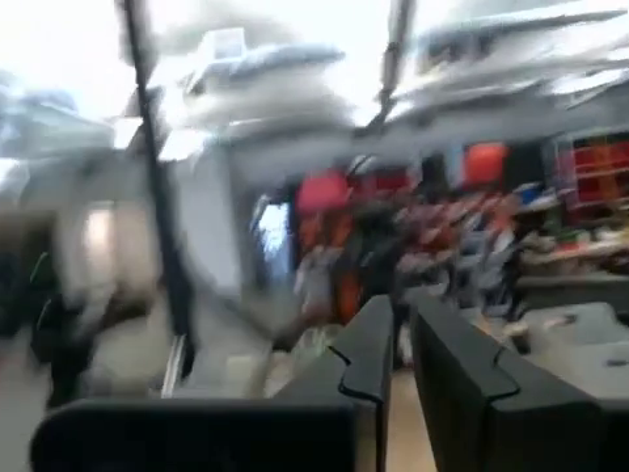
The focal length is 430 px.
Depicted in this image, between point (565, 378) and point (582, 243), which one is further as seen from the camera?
point (582, 243)

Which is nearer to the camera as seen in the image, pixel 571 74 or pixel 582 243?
pixel 582 243

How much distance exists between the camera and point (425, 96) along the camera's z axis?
3.70 metres

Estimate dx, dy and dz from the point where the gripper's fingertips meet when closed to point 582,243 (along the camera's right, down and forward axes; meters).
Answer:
(1.549, 0.023, 2.222)

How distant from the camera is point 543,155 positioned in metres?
3.71

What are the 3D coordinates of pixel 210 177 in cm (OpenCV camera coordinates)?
(-90.2, -51.2, 383.6)

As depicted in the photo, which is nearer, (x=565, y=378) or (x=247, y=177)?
(x=565, y=378)

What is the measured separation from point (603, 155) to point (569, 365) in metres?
3.74

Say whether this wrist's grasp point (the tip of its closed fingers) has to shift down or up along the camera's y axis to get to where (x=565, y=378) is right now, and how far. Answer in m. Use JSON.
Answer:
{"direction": "down", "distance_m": 0.168}

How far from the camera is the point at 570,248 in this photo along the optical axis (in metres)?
2.30

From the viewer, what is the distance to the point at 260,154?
384.8 cm

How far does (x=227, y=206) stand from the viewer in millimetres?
3830

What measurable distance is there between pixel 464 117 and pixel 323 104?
128.3 centimetres

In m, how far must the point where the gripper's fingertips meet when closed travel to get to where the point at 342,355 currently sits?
0.04

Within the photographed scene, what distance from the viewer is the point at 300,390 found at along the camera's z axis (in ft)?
0.20

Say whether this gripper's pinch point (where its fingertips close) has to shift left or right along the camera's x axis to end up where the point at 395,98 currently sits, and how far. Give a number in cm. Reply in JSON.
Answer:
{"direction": "right", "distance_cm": 70.3}

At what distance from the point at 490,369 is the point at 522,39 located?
417.4 cm

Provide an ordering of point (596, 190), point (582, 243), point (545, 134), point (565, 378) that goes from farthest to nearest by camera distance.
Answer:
point (545, 134) → point (596, 190) → point (582, 243) → point (565, 378)

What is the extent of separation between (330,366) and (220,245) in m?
3.81

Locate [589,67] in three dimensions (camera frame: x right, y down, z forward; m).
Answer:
(2.449, -1.507, 3.536)

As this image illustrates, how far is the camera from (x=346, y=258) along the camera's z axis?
0.61 m

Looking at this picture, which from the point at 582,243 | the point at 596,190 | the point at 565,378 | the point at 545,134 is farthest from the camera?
the point at 545,134

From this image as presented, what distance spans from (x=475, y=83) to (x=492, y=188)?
1.73 metres

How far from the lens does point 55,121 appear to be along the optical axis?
11.207 ft

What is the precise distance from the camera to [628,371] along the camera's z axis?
1.590ft

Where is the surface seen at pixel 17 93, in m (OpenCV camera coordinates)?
(-2.153, -1.038, 3.306)

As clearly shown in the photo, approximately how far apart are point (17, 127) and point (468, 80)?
3.62 meters
